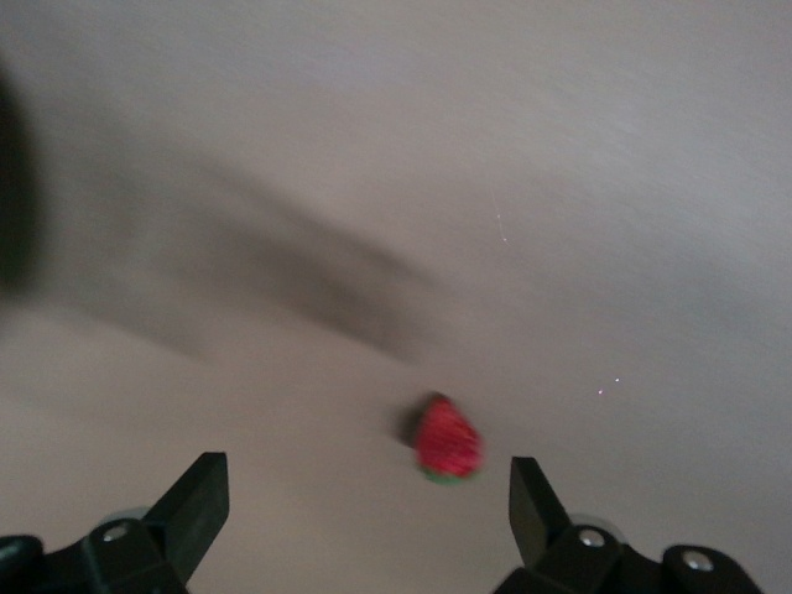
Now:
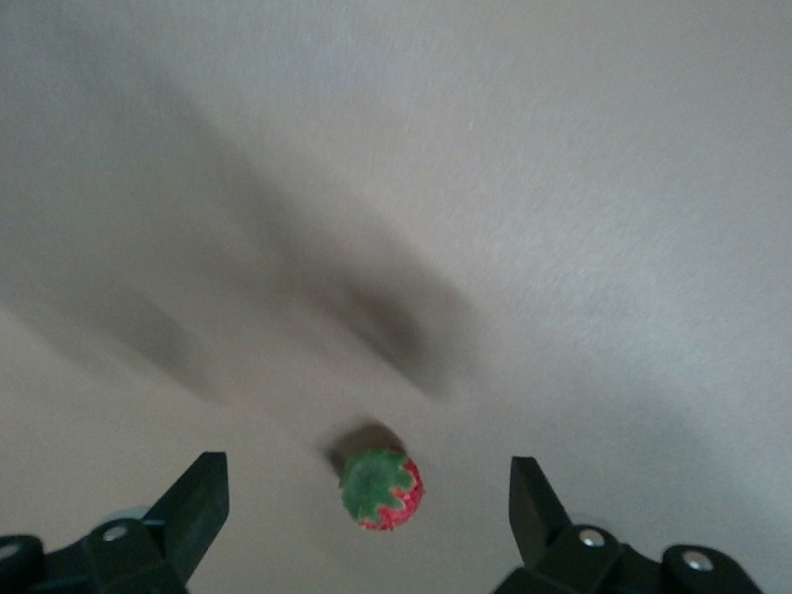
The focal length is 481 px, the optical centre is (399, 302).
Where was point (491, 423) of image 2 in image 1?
[612, 395]
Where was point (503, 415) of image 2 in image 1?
[620, 386]
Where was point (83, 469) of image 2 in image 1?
[290, 507]
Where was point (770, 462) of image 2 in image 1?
out of view
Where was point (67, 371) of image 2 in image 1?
[260, 440]
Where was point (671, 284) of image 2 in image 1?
[751, 239]
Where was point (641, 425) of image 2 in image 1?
[749, 363]
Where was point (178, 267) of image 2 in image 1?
[324, 342]
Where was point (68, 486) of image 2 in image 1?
[282, 522]
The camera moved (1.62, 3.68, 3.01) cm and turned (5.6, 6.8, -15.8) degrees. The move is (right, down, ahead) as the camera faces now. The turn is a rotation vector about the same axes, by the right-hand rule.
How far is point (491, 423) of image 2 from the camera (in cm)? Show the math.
In image 1: (612, 395)
Lens distortion: small
Corrected for the turn = (612, 395) rotated by (-5.6, -6.8, 15.8) degrees = (514, 486)
Shift in y = 486 - 423 = 63 px
Pixels from centre = 486 - 302 = 184 px
Depth = (focal length * move down - pixels from centre * move ahead) / shift = (481 * 3.68 - 184 * 3.01) / 63 = (1770.08 - 553.84) / 63 = 1216.24 / 63 = 19.3 cm
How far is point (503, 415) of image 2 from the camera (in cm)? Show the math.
In image 1: (620, 386)
Lens distortion: small
Corrected for the turn = (620, 386) rotated by (-5.6, -6.8, 15.8) degrees = (523, 479)
Shift in y = 479 - 415 = 64 px
Pixels from centre = 479 - 302 = 177 px
Depth = (focal length * move down - pixels from centre * move ahead) / shift = (481 * 3.68 - 177 * 3.01) / 64 = (1770.08 - 532.77) / 64 = 1237.31 / 64 = 19.3 cm
